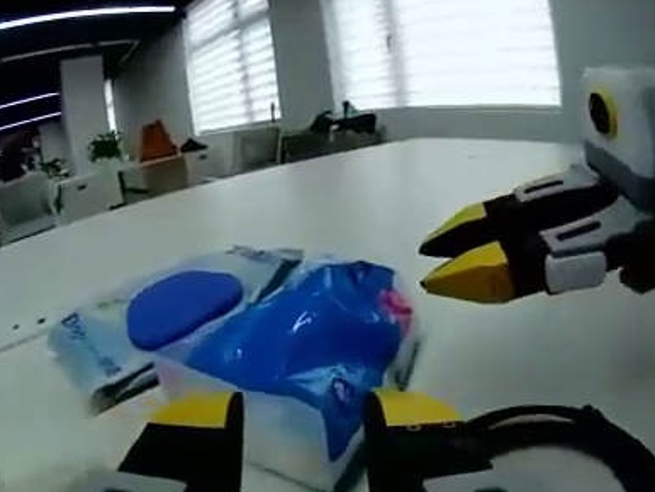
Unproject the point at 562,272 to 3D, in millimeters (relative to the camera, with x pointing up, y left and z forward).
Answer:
(-14, -113, 146)

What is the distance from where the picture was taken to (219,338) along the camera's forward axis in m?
0.154

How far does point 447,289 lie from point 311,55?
10.484 feet

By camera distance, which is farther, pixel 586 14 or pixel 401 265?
pixel 586 14

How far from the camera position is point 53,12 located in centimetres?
252.7

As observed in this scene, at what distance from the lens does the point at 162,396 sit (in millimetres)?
197

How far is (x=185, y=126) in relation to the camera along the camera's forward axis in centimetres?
446.5

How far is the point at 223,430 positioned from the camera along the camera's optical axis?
83mm

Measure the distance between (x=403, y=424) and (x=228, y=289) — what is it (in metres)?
0.246

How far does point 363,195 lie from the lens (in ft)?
2.150

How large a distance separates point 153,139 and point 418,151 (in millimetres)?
2869

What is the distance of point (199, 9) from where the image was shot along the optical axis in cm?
377.8

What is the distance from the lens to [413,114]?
2437 millimetres

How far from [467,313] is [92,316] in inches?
12.06

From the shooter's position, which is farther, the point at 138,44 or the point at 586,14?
the point at 138,44

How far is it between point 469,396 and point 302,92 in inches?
128.76

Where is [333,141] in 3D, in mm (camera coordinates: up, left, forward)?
(721, -44, 2421)

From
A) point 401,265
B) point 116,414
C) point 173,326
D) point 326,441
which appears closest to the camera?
point 326,441

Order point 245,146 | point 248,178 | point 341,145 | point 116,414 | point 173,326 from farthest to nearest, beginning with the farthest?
1. point 245,146
2. point 341,145
3. point 248,178
4. point 173,326
5. point 116,414

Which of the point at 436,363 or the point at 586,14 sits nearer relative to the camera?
the point at 436,363

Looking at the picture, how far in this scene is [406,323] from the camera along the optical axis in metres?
0.217

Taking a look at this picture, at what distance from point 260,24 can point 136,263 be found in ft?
11.878

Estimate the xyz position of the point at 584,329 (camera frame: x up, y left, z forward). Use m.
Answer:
(-0.063, -0.186, 0.207)
